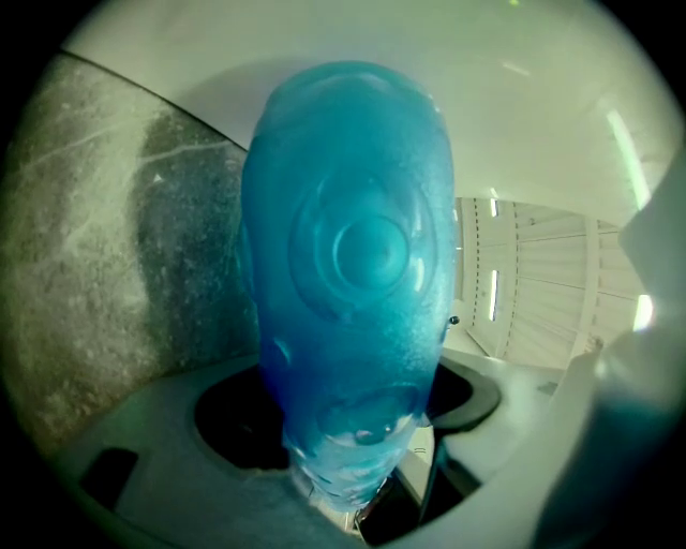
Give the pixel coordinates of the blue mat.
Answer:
(355,268)

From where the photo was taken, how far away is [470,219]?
4140 millimetres

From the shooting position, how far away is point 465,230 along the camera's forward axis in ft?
14.099
